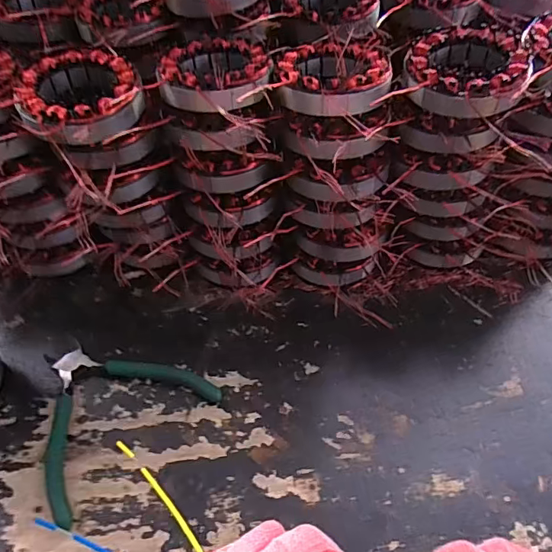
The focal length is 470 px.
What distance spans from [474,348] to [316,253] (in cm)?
15.8

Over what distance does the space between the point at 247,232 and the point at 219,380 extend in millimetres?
130

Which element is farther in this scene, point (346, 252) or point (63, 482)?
point (346, 252)

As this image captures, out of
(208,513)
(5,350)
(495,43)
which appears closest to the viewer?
(208,513)

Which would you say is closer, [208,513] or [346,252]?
[208,513]

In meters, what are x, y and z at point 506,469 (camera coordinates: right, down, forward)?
(0.164, 0.137, 0.336)

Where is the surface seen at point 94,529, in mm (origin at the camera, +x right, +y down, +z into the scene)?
(-119, 167, 312)

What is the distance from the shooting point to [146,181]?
0.395 meters

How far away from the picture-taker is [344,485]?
330 mm

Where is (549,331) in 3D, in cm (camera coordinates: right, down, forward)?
(24.0, 4.8, 41.6)

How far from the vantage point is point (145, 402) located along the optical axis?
1.235 ft

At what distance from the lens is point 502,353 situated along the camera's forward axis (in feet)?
1.321

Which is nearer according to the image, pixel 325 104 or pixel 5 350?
pixel 325 104

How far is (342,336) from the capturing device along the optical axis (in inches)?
16.31

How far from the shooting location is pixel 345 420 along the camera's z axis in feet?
1.193

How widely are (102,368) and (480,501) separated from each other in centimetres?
30.0

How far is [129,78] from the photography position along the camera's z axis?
13.60 inches

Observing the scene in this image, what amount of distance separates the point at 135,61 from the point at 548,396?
1.474 ft

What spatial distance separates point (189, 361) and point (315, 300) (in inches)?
5.01

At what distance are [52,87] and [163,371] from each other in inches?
9.32

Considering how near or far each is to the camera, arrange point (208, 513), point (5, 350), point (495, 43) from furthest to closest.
point (5, 350), point (495, 43), point (208, 513)

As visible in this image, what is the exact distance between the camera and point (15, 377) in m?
0.393

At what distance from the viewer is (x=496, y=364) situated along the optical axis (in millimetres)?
395
